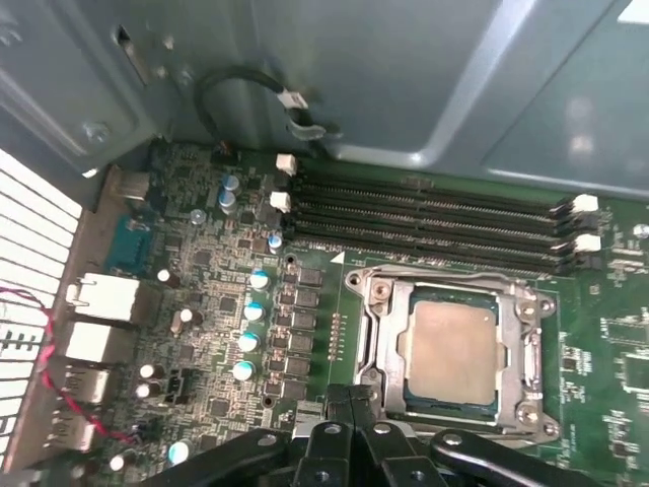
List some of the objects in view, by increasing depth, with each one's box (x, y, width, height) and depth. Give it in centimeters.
blue-white cylindrical capacitor: [167, 439, 27, 26]; 16.5 cm
blue-white cylindrical capacitor: [232, 361, 24, 20]; 17.4 cm
blue-white cylindrical capacitor: [237, 332, 24, 21]; 17.8 cm
blue-white cylindrical capacitor: [243, 301, 22, 21]; 18.1 cm
blue-white cylindrical capacitor: [249, 270, 21, 21]; 18.5 cm
black cable: [194, 67, 135, 90]; 18.9 cm
black RAM slot: [295, 203, 303, 38]; 19.0 cm
blue-white cylindrical capacitor: [268, 234, 15, 21]; 19.1 cm
blue-white cylindrical capacitor: [218, 190, 19, 25]; 19.7 cm
blue-white cylindrical capacitor: [222, 175, 19, 20]; 19.9 cm
black RAM slot: [287, 227, 279, 47]; 20.0 cm
green motherboard: [96, 144, 553, 342]; 20.1 cm
black RAM slot: [294, 194, 260, 41]; 20.2 cm
black RAM slot: [295, 210, 267, 43]; 20.2 cm
black RAM slot: [302, 171, 268, 48]; 20.6 cm

